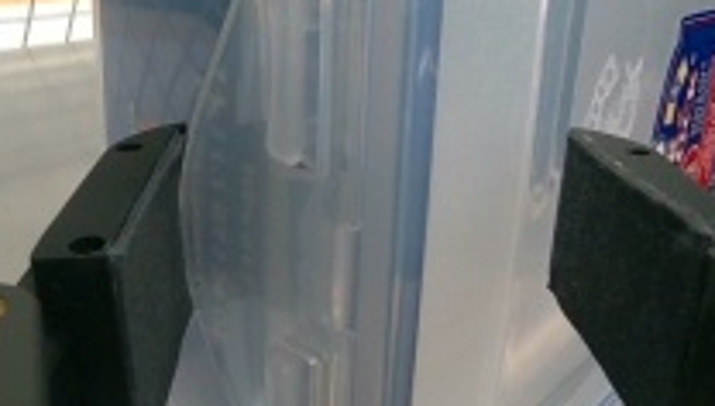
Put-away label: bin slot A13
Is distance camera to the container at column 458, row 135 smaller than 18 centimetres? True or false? True.
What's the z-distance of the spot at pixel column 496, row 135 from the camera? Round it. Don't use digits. Eleven centimetres.
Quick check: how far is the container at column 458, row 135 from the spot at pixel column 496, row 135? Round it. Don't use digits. One centimetre.
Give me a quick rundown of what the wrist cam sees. Two black gripper fingers are open on either side of the view, with translucent plastic, probably bins or lids, standing between and behind them. A colorful blue and red package is partly visible at the right edge. The upper left has a pale surface and a bright patch with dark lines.
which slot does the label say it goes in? It goes in slot A13.
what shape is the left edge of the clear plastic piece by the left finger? Curved, bowing outward.
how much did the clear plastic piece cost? Can't tell from the photo.
